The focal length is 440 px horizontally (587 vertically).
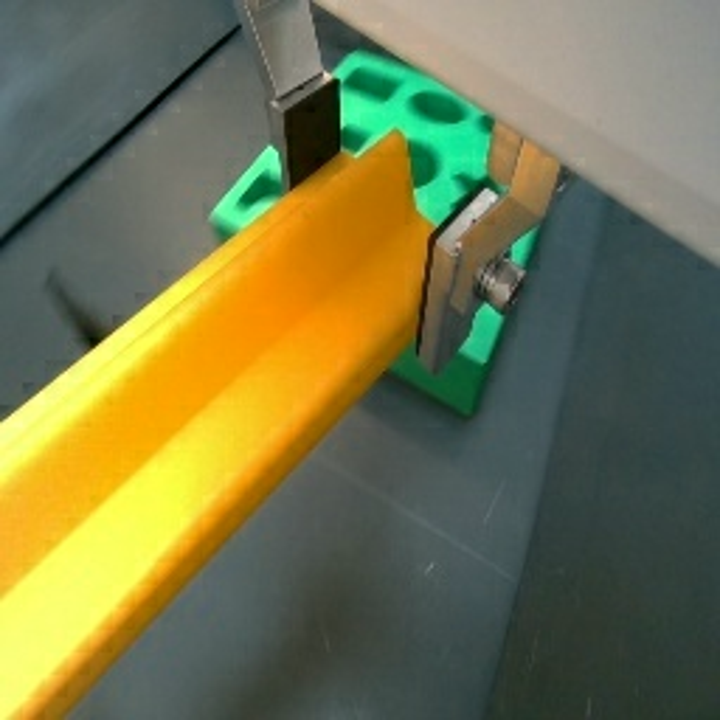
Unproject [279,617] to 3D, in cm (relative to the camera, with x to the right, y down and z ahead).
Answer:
(-4.3, 11.5, 26.0)

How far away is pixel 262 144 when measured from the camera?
0.477 metres

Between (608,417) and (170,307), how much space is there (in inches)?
10.48

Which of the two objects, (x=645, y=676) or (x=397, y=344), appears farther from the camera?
(x=645, y=676)

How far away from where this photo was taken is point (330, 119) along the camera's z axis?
149mm

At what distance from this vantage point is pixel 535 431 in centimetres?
31.0

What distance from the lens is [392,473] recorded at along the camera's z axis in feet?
0.981

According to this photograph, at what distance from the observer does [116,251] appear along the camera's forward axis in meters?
0.407

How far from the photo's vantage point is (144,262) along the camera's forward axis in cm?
40.0

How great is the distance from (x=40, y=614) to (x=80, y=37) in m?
0.532

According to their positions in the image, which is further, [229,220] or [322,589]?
[229,220]

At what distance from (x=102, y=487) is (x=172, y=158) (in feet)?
1.388

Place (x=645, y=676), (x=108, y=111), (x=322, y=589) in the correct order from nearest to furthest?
(x=645, y=676) < (x=322, y=589) < (x=108, y=111)

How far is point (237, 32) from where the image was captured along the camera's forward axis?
1.959 feet

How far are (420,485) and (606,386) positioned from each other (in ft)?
0.438

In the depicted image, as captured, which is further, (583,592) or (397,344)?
(583,592)

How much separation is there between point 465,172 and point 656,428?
204 millimetres

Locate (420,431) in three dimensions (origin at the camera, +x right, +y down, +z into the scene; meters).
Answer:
(0.049, 0.038, 0.313)

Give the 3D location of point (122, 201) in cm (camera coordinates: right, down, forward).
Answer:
(-23.2, -12.1, 44.0)

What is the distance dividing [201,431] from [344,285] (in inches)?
2.29

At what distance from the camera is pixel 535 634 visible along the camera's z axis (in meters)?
0.232

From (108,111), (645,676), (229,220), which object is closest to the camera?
(645,676)

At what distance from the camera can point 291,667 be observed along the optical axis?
0.247 metres
